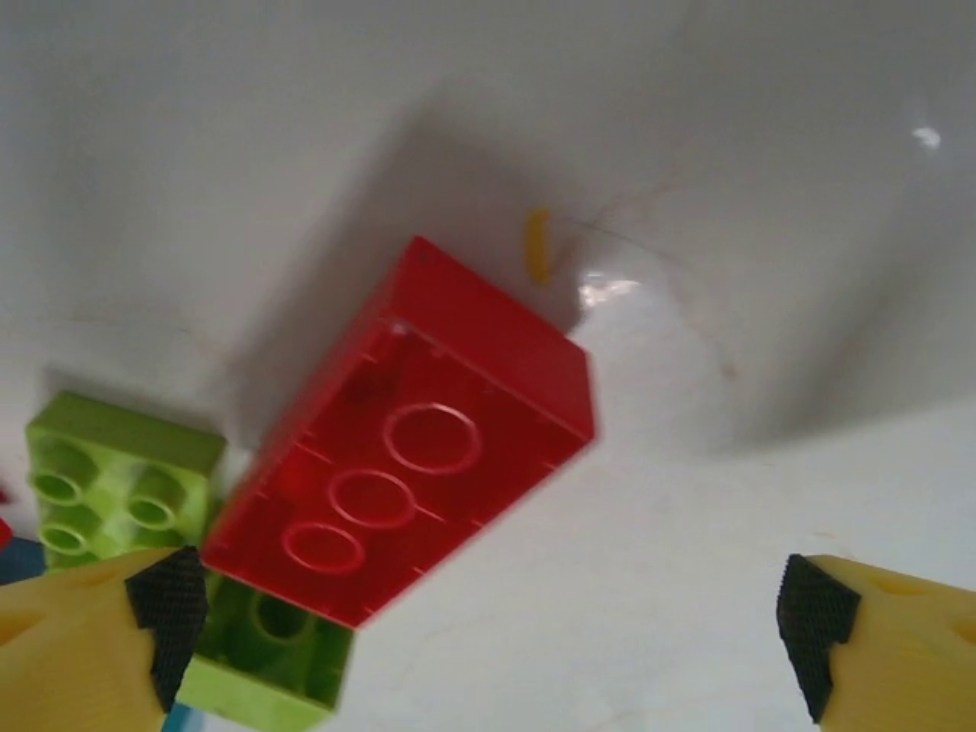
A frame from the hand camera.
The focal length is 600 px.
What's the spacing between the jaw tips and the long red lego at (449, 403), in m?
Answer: 0.035m
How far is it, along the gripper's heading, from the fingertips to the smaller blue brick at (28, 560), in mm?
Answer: 31mm
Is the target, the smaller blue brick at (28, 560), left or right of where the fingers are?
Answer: Left
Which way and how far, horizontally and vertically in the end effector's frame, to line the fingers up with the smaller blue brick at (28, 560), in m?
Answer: 0.106m left, 0.028m down
